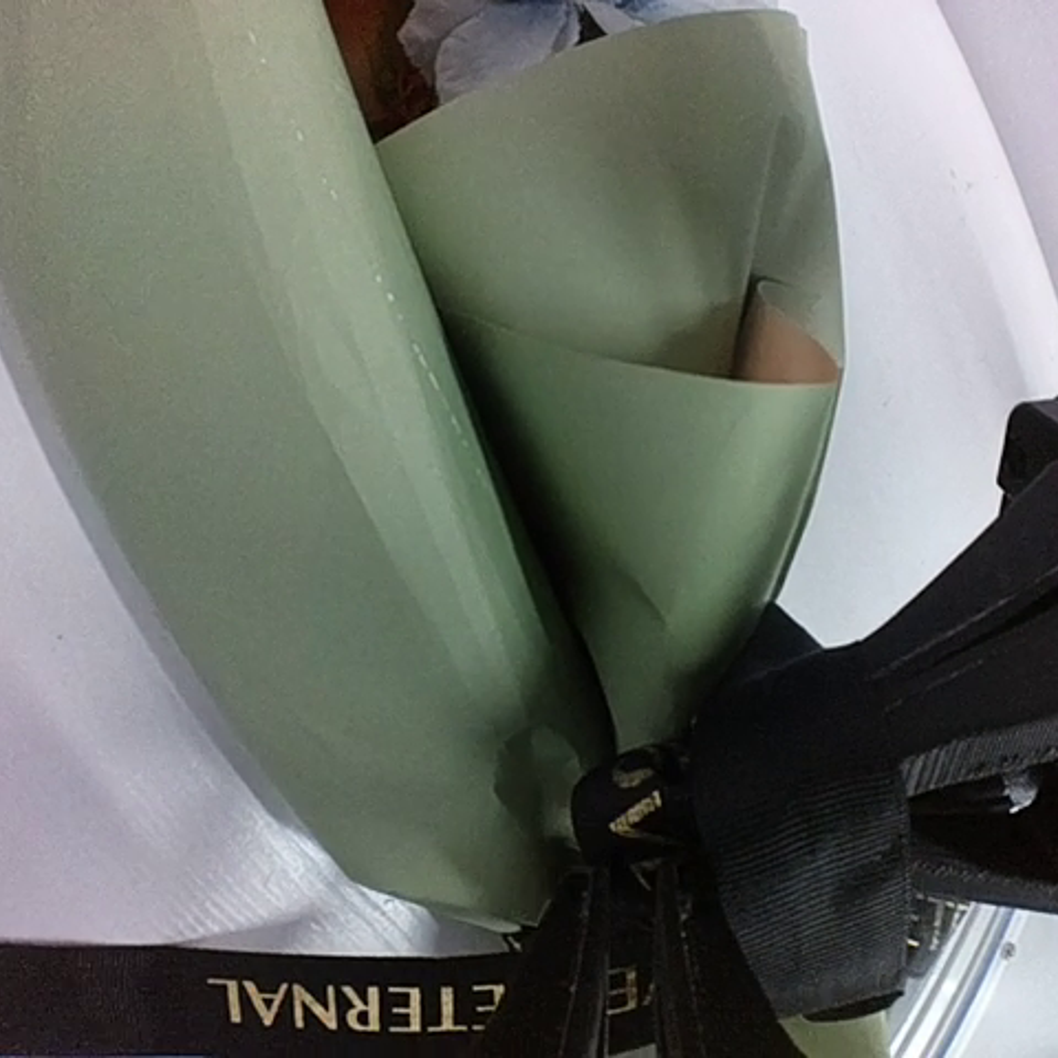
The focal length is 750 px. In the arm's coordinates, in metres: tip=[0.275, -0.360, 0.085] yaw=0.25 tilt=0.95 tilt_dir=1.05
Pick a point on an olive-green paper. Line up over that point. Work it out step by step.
Olive-green paper: at (232, 340)
Spot straight below the gripper: (534, 857)
Error right in the image ≈ -0.055 m
Error up in the image ≈ 0.069 m
Image right, in the arm's axes = (cos(yaw), sin(yaw)) = (cos(0.25), sin(0.25)) = (0.969, 0.247)
Image up, in the arm's axes = (-sin(yaw), cos(yaw)) = (-0.247, 0.969)
Move = error right * image right + error up * image up = -0.055 * (0.969, 0.247) + 0.069 * (-0.247, 0.969) = (-0.070, 0.053) m
Target = tip + move = (0.275, -0.360) + (-0.070, 0.053) = (0.205, -0.307) m
Distance to move = sqrt((-0.070)^2 + 0.053^2) = 0.088 m
Already lined up (within 0.02 m)? 0.088 >= 0.02, so no
